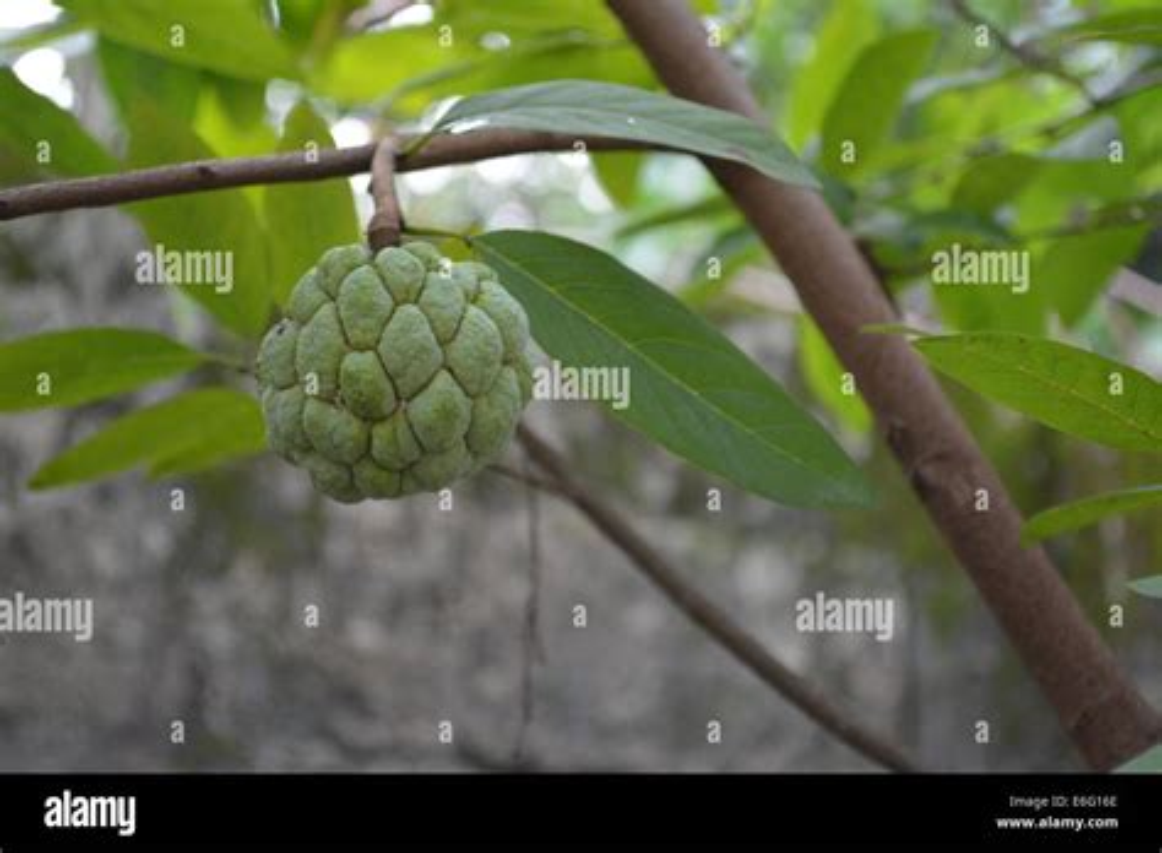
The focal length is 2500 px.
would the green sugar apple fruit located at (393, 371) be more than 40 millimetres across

Yes

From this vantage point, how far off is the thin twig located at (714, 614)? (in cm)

86.5 centimetres.

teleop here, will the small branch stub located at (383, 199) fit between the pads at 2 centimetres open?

Yes

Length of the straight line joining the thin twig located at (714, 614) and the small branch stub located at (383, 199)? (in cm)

27.5 centimetres

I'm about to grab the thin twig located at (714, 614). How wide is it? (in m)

0.008 metres or so.

